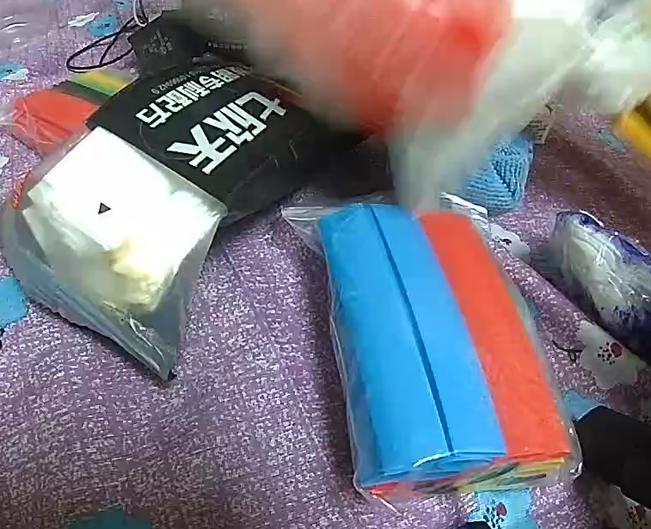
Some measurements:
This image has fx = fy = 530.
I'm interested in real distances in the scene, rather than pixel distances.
Report the point-to-point distance between the spot at pixel (534, 486) and the spot at pixel (381, 490).
4.5 cm
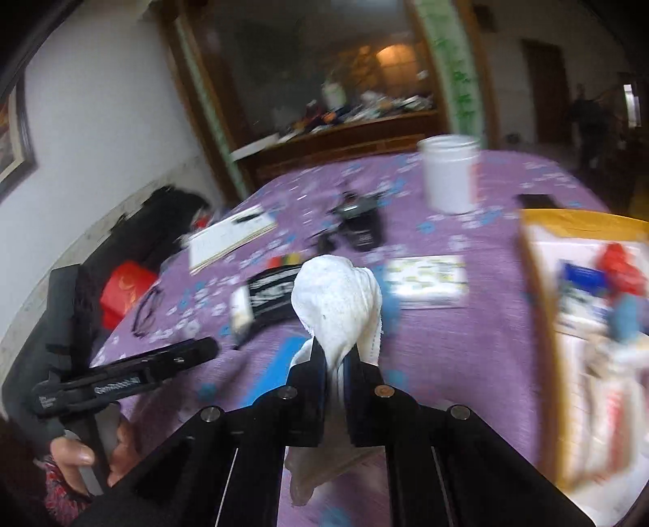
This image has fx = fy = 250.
Report the point-to-point distance between the spot at pixel (180, 316) and the spot at pixel (488, 328).
38.5 cm
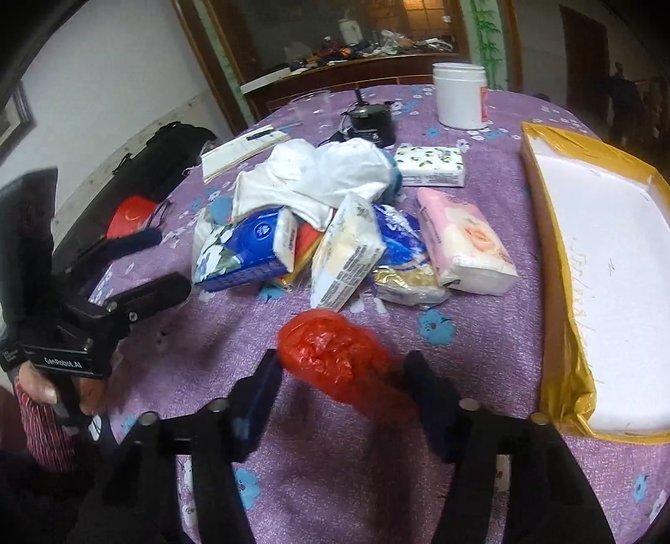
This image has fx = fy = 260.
Report the point-to-point distance between the spot at pixel (257, 103) and the spot at pixel (231, 357).
161.7 cm
